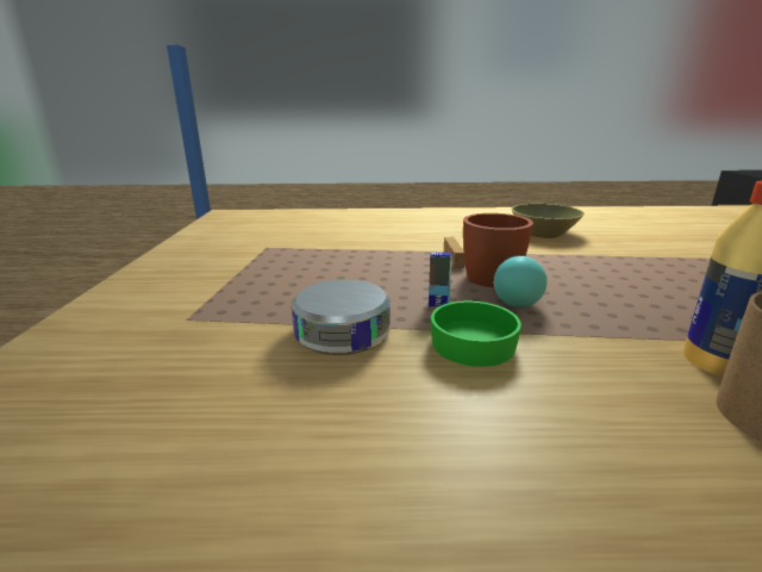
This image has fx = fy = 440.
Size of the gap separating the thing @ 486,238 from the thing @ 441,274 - 57 millimetres
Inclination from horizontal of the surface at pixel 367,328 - 90°
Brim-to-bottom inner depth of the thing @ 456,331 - 17 millimetres
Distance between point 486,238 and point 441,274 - 73 millimetres
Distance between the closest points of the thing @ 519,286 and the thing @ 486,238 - 15 millimetres
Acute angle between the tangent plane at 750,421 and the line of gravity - 1°
